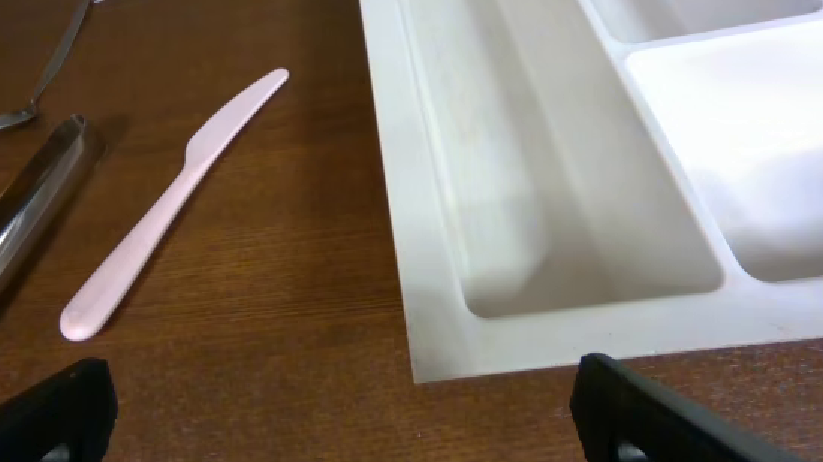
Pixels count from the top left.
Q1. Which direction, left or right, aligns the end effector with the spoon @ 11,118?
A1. Left, as far as I can tell.

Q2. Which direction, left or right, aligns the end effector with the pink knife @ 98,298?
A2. Left, as far as I can tell.

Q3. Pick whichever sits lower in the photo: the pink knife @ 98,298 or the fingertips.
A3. In the photo, the fingertips appear lower than the pink knife @ 98,298.

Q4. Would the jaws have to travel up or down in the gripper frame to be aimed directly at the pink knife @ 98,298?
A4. It's down in the gripper's frame.

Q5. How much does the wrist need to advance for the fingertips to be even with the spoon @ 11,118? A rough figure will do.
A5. It's 22cm.

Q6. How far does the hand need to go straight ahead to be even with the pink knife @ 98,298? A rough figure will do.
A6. That'd be 11cm.

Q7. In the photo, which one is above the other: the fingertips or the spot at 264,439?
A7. In the photo, the fingertips are above the spot at 264,439.

